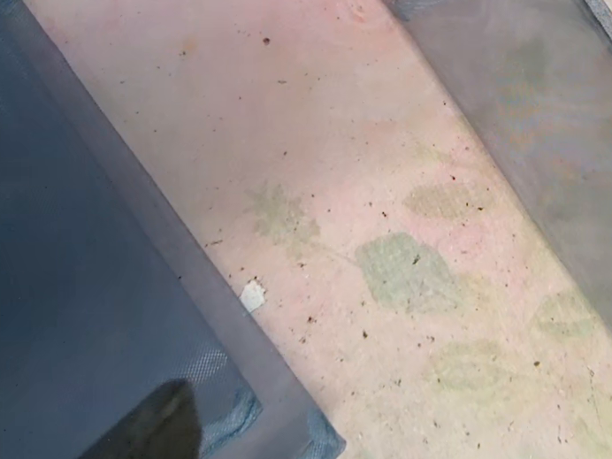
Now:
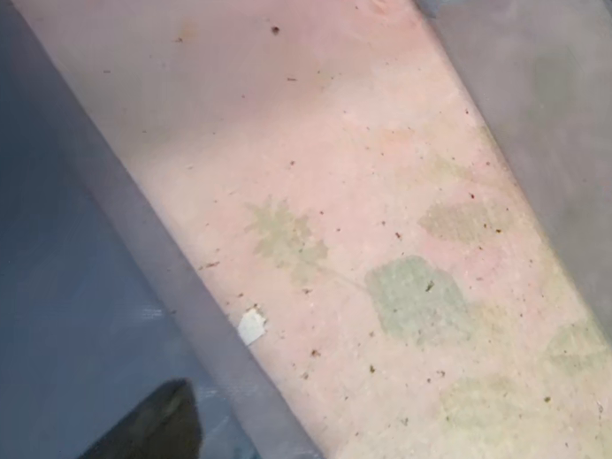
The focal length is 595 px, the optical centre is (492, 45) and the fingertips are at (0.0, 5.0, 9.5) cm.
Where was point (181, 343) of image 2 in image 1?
[189, 309]
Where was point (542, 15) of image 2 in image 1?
[511, 14]
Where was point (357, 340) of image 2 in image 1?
[350, 309]
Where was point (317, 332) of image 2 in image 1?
[313, 301]
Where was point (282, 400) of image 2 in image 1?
[282, 360]
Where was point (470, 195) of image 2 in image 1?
[452, 177]
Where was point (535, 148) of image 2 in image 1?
[512, 133]
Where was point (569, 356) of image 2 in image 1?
[557, 324]
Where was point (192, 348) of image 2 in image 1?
[199, 311]
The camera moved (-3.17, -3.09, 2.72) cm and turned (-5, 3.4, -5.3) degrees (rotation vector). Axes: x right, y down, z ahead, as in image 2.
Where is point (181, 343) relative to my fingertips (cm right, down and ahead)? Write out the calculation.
In image 1: (189, 309)
Lens distortion: small
Without the rotation = (189, 309) rotated by (5, -3.4, 5.3) degrees = (133, 226)
Disparity in y = 226 − 343 = -117 px
Pixels from centre = 226 − 45 = 181 px
Depth = (focal length × move down − pixels from centre × move ahead) / disparity = (595 × (-3.09) − 181 × 2.72) / (-117) = (-1838.55 − 492.32) / (-117) = -2330.87 / (-117) = 19.9 cm
Right of the camera ≈ -10.4 cm
Down from the camera ≈ 9.3 cm
Offset = (right, down, depth) − fingertips = (-10.4, 9.3, 19.9) − (0.0, 5.0, 9.5) = (-10.4, 4.3, 10.4) cm
Between the fingers? no
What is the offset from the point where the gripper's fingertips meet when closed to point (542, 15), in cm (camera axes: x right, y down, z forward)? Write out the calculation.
In image 1: (511, 14)
Lens distortion: small
Without the rotation = (511, 14) rotated by (5, -3.4, 5.3) degrees = (481, -38)
Disparity in x = 481 − 542 = -61 px
Pixels from centre = 481 − 492 = -11 px
Depth = (focal length × move right − pixels from centre × move ahead) / disparity = (595 × (-3.17) − (-11) × 2.72) / (-61) = (-1886.15 − (-29.92)) / (-61) = -1856.23 / (-61) = 30.4 cm
Right of the camera = (x − centre x) × depth / focal length = (542 − 492) × 30.4 / 595 = 2.6 cm
Down from the camera = (y − centre y) × depth / focal length = (15 − 45) × 30.4 / 595 = -1.5 cm
Offset = (right, down, depth) − fingertips = (2.6, -1.5, 30.4) − (0.0, 5.0, 9.5) = (2.6, -6.5, 20.9) cm
Between the fingers? no
